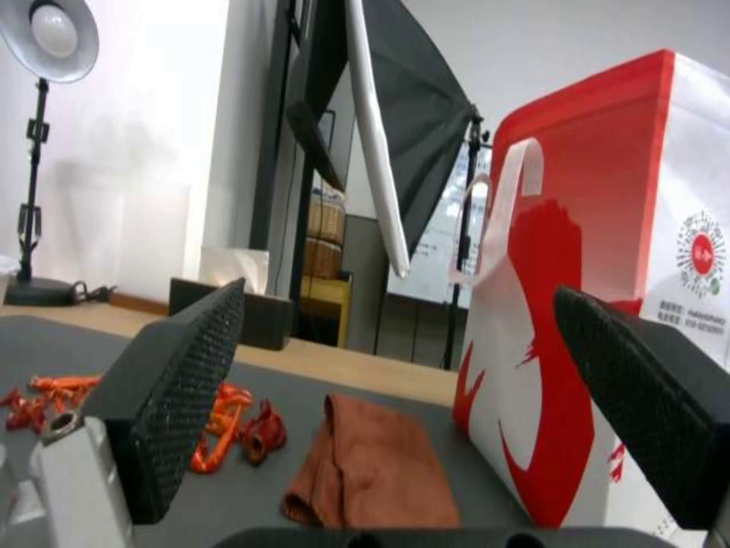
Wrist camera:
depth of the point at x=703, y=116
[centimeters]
25.5 centimeters

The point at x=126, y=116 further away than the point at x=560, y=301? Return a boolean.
True

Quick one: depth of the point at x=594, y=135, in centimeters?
29.7 centimeters

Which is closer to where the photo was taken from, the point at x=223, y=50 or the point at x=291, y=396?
The point at x=291, y=396

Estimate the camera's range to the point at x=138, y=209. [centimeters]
86.9 centimeters

